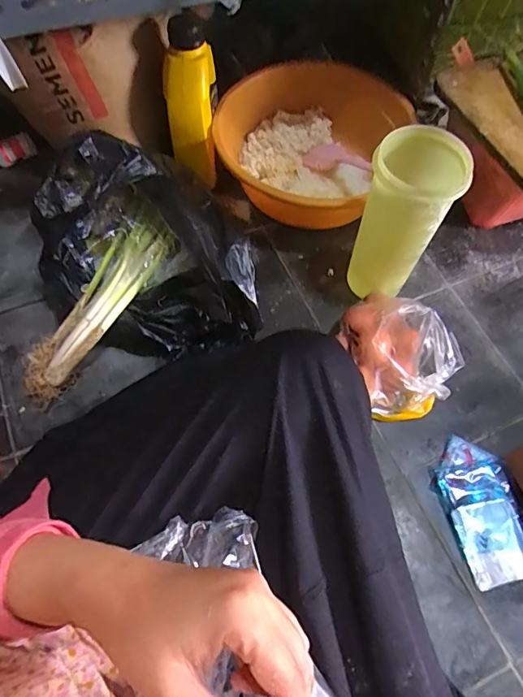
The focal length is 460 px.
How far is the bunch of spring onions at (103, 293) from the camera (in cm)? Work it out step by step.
Opposite edges: (159, 216), (36, 399)
True span ≈ 26.1 cm
Apparent span = √((159 - 36)² + (399 - 216)²) = 220 px
Depth = focal length · true span / apparent span = 460 · 26.1 / 220 = 54.6 cm
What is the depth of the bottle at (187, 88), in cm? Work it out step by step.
Opposite edges: (192, 8), (206, 185)
True span ≈ 23.6 cm
Apparent span = √((206 - 192)² + (185 - 8)²) = 178 px
Depth = focal length · true span / apparent span = 460 · 23.6 / 178 = 61.0 cm
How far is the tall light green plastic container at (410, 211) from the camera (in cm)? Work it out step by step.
Opposite edges: (453, 134), (349, 288)
True span ≈ 22.4 cm
Apparent span = √((453 - 349)² + (288 - 134)²) = 186 px
Depth = focal length · true span / apparent span = 460 · 22.4 / 186 = 55.4 cm
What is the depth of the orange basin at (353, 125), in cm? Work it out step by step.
Opposite edges: (212, 121), (416, 121)
True span ≈ 29.9 cm
Apparent span = 416 - 212 = 204 px
Depth = focal length · true span / apparent span = 460 · 29.9 / 204 = 67.4 cm
